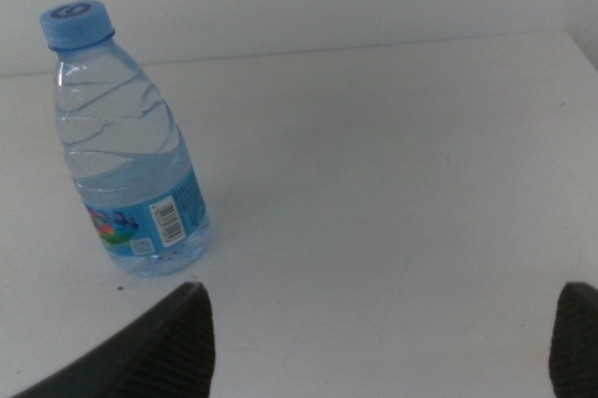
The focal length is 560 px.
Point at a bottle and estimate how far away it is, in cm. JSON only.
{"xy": [125, 151], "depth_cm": 30.4}
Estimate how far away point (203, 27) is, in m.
0.613
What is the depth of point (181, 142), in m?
0.333
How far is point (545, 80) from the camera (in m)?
0.523
